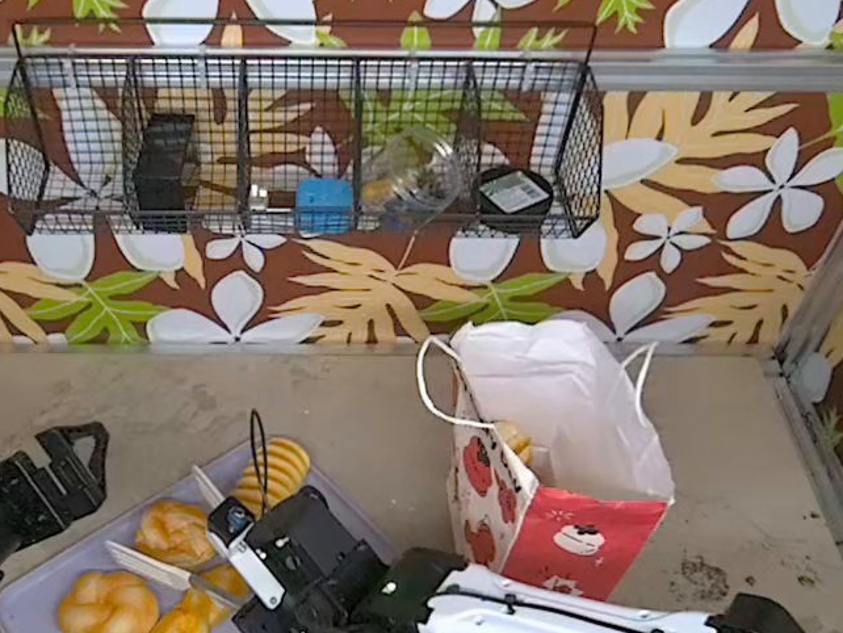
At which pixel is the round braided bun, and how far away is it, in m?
(105, 612), 0.960 m
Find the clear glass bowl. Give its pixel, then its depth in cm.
(416, 176), 97.8 cm
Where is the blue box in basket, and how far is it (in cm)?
(322, 205), 96.9 cm
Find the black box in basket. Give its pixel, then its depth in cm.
(163, 162), 102.8 cm
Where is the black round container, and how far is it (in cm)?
(516, 195), 97.4 cm
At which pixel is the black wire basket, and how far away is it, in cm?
(131, 129), 99.4 cm
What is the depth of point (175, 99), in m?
0.973
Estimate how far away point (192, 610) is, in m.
0.966
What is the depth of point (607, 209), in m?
1.122
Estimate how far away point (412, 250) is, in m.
1.166
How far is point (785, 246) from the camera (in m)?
1.156
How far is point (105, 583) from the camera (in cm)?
98.1
